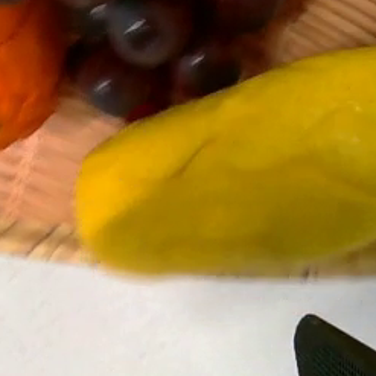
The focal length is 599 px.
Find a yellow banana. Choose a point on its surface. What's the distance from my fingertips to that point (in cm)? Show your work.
Where the fingertips would meet: pixel (118, 327), depth ≈ 14.9 cm
Yellow banana: pixel (273, 160), depth ≈ 14.9 cm
Ahead = object depth - fingertip depth = 14.9 - 14.9 = 0.0 cm
Right of the fingertips ≈ 3.9 cm
Down from the fingertips ≈ -4.1 cm
Distance = sqrt(ahead^2 + right^2 + down^2) = sqrt(0.0^2 + 3.9^2 + (-4.1)^2) = 5.7 cm
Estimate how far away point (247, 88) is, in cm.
15.3
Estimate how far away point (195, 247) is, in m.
0.172
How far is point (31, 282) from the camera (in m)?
0.310
